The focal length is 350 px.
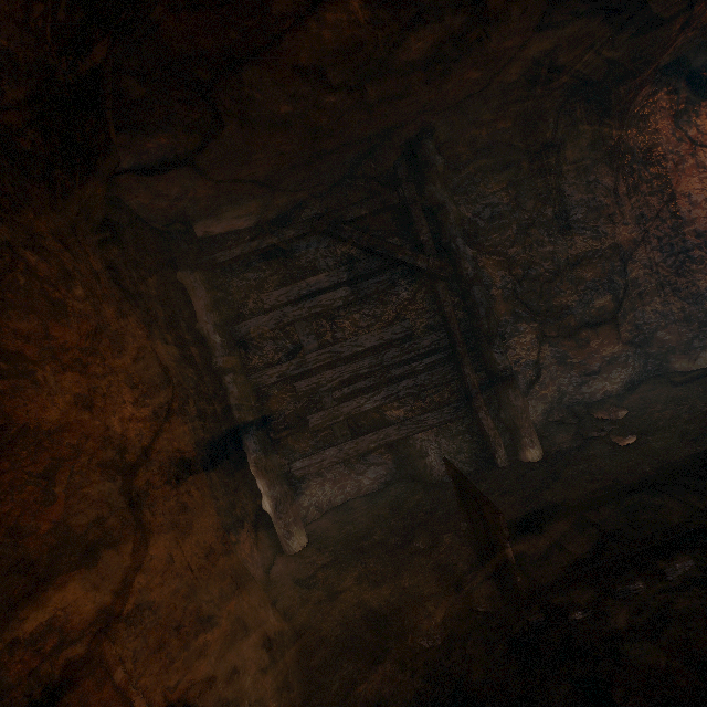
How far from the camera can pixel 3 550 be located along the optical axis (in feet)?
4.89

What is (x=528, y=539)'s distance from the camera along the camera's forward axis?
10.6 feet

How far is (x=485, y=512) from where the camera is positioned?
2.52 metres

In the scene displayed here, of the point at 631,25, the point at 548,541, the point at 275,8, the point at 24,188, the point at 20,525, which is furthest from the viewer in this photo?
the point at 631,25

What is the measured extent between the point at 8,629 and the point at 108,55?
10.2 feet

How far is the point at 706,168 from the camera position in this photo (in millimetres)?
5531

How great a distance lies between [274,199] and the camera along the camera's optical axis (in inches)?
193

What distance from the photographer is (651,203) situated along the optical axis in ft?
18.5

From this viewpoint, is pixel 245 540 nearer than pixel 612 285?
Yes

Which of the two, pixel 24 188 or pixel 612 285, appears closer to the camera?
pixel 24 188

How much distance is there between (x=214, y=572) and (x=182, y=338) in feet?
9.11

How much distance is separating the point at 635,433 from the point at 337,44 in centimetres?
550

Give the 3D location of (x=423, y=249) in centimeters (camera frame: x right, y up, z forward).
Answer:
(94, 139, 472)

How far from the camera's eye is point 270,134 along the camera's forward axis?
11.2 feet

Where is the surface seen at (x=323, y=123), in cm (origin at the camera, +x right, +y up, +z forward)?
(-30, 229, 351)

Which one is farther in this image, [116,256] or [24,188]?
[116,256]

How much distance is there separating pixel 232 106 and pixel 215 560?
367cm

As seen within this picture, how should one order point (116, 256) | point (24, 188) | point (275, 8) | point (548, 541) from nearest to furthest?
point (24, 188), point (275, 8), point (548, 541), point (116, 256)

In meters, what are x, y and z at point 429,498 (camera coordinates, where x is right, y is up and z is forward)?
(0.98, -1.89, 4.59)

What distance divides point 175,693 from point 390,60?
4774 mm

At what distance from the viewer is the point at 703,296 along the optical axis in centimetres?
579

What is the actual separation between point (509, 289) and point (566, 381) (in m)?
1.95

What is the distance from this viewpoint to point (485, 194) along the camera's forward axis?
209 inches
